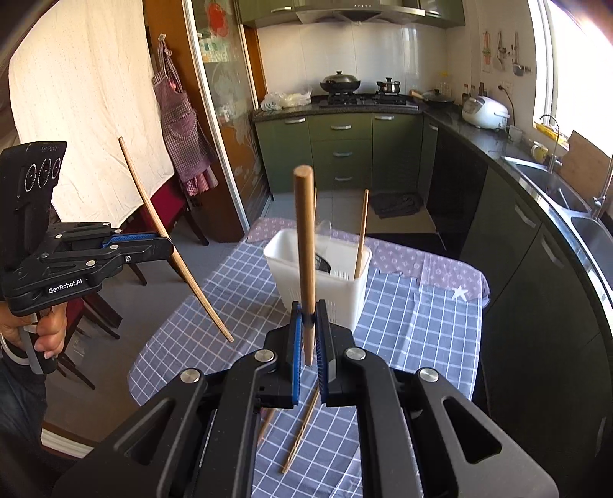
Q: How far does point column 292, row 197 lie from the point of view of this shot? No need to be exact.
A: 81 inches
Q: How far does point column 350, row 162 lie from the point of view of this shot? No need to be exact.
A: 69 inches
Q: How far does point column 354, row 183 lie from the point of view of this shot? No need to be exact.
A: 74 inches
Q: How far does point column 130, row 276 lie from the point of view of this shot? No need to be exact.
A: 65 inches
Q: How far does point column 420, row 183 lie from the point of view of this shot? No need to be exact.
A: 68 inches
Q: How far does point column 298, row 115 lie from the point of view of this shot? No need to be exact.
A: 59 inches
